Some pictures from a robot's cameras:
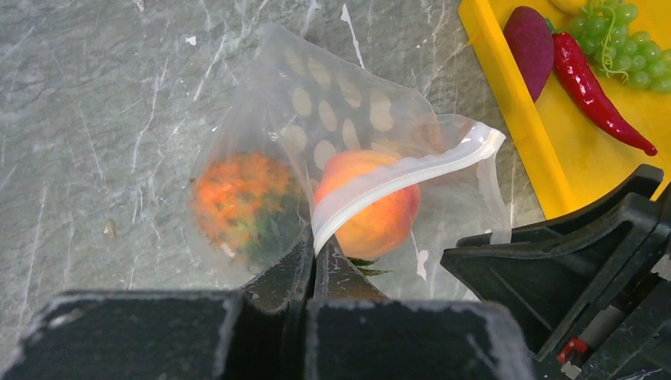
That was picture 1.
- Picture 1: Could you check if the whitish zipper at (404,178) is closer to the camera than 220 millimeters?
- yes
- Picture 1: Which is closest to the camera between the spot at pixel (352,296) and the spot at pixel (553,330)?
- Pretty sure it's the spot at pixel (352,296).
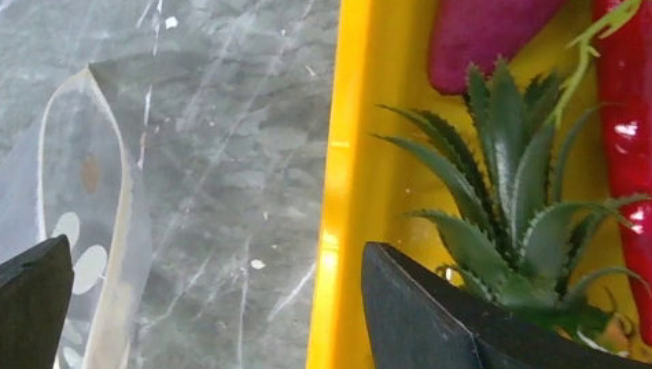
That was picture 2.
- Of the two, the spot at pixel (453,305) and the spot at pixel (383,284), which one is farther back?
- Farther: the spot at pixel (383,284)
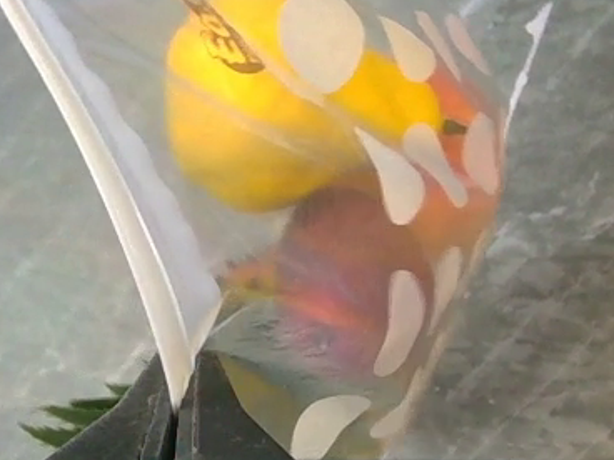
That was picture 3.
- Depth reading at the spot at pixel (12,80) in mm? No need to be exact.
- Close to 619 millimeters.
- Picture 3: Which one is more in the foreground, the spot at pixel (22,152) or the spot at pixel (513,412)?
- The spot at pixel (513,412) is nearer the lens.
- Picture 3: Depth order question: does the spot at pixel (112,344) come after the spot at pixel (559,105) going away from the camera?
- yes
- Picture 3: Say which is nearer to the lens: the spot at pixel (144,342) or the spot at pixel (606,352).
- The spot at pixel (606,352) is in front.
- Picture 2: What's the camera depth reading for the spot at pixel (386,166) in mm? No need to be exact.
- I'd say 265 millimeters.
